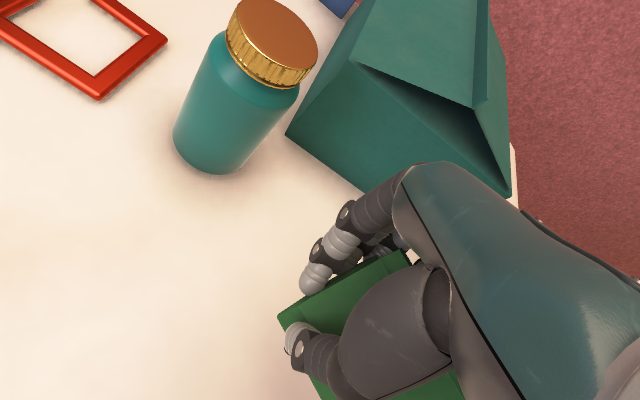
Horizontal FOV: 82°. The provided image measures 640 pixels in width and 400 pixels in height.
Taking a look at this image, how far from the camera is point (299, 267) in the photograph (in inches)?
12.53

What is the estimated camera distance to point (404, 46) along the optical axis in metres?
0.32

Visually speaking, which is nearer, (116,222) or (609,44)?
(116,222)

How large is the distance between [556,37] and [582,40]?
0.06m

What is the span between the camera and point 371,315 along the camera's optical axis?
0.10 metres

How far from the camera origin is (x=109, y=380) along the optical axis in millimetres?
215

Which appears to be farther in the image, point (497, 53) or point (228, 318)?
point (497, 53)

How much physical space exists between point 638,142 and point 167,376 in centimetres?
125.4

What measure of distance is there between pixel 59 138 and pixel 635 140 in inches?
50.19

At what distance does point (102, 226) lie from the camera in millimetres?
247

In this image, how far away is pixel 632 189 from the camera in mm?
1112

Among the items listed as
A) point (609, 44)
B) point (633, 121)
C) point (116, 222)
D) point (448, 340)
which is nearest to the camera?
point (448, 340)

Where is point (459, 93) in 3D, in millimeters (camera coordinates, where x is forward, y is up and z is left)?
(302, 87, -113)

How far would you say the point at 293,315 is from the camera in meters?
0.19

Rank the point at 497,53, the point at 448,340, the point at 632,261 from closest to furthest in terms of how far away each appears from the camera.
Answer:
the point at 448,340 < the point at 497,53 < the point at 632,261

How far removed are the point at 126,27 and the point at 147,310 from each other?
24.3 cm

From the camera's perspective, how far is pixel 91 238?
0.789 feet

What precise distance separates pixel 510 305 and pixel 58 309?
241 mm

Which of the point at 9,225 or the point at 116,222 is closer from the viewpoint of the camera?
the point at 9,225

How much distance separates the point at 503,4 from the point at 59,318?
1002 millimetres

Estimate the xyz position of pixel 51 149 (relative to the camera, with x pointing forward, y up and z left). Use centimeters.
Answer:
(24.9, 3.4, 18.0)

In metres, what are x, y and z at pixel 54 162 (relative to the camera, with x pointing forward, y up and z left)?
(0.247, 0.025, 0.177)

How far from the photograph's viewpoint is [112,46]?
12.11 inches
